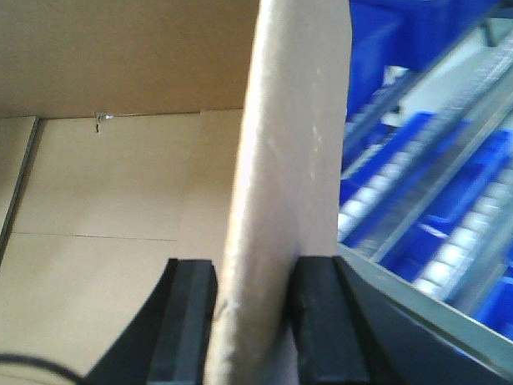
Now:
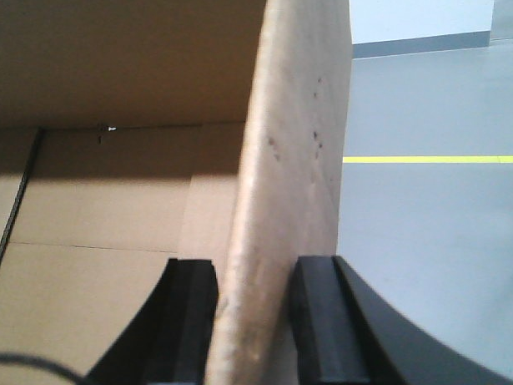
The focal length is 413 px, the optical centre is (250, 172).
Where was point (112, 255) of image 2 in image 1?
[112, 255]
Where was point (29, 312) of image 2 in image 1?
[29, 313]
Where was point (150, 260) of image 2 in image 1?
[151, 260]
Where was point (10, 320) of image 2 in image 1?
[10, 320]
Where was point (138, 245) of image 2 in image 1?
[139, 246]
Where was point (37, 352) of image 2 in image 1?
[37, 352]
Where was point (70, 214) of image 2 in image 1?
[70, 214]
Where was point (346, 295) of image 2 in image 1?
on the gripper
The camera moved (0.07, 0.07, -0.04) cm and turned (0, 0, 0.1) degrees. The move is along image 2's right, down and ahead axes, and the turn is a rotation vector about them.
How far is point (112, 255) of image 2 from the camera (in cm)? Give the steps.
Same point in image 1: (112, 255)
Lens distortion: small
Corrected for the turn = (112, 255) rotated by (0, 0, -0.1) degrees = (112, 255)
Shift in x = 112 - 112 = 0 px, too small to triangulate
Depth by eye: about 35.6 cm
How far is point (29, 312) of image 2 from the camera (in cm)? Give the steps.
Same point in image 1: (29, 313)
Lens distortion: small
Corrected for the turn = (29, 313) rotated by (0, 0, -0.1) degrees = (29, 313)
Shift in y = 313 - 312 = 1 px, too small to triangulate
Depth by eye: about 35.9 cm
